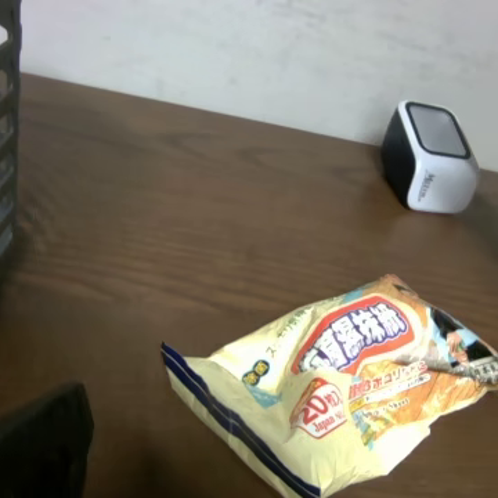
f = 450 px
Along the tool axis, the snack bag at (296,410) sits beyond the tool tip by 10.3 cm.
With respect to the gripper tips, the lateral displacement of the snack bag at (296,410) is 0.2 cm to the left.
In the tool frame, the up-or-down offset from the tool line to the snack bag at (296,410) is 10.5 cm down.
